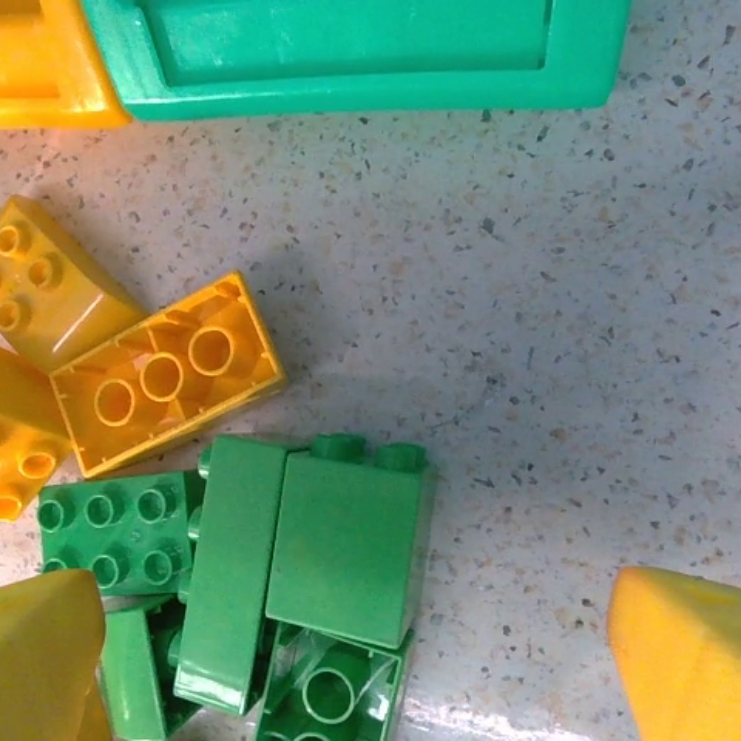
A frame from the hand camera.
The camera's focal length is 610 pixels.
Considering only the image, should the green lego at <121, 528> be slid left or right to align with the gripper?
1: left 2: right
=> 2
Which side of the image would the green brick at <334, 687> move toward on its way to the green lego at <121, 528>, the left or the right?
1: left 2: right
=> 1
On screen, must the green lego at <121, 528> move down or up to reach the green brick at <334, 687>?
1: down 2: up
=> 1
